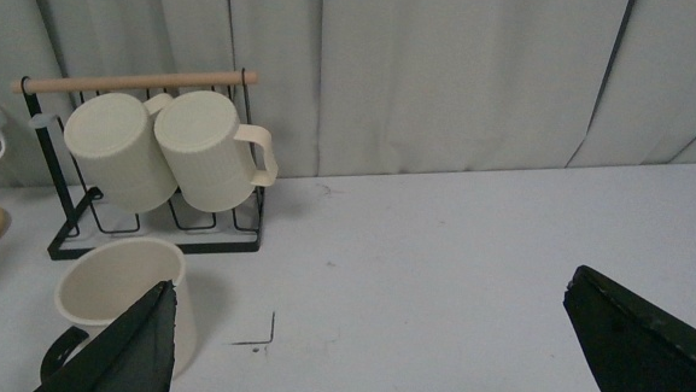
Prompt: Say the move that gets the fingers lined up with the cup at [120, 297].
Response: Left by 16.9 cm; down by 21.6 cm.

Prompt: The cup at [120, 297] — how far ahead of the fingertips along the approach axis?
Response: 21.7 cm.

